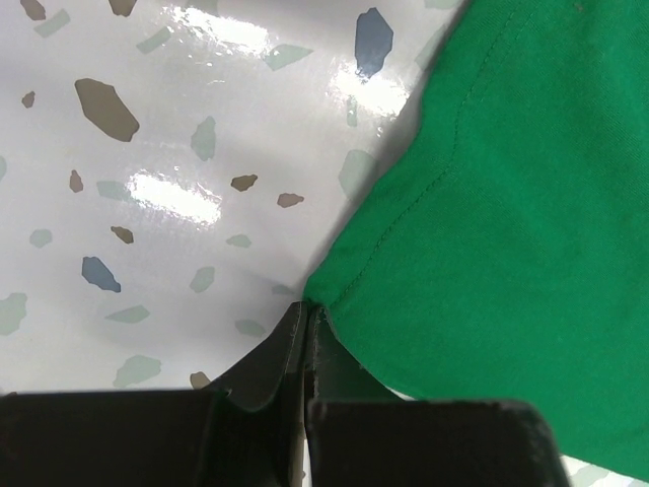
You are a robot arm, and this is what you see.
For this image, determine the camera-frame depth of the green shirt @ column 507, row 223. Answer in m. 0.15 metres
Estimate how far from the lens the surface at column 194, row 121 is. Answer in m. 0.13 metres
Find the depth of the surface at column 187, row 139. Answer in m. 0.13 metres
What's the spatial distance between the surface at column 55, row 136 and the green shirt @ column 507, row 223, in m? 0.16 metres
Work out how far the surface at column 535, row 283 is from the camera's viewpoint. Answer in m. 0.16 metres
